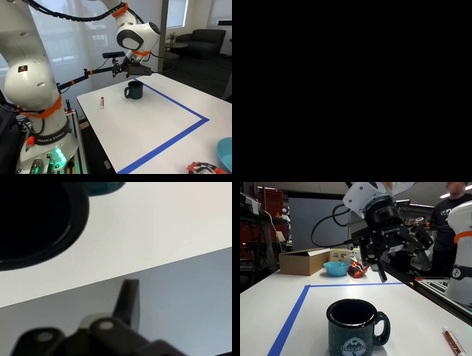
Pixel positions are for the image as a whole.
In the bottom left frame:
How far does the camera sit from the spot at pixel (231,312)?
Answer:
1.072 metres
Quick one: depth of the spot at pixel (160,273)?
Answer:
1.165 metres
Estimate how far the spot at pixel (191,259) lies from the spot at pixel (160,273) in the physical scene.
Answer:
0.123 metres
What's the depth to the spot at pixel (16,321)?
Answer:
1.190 metres
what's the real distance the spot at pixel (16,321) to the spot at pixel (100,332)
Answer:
1.132 metres
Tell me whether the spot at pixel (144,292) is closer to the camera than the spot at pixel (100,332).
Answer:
no
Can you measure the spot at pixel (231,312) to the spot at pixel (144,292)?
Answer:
0.293 metres
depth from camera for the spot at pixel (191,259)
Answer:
1.172 metres
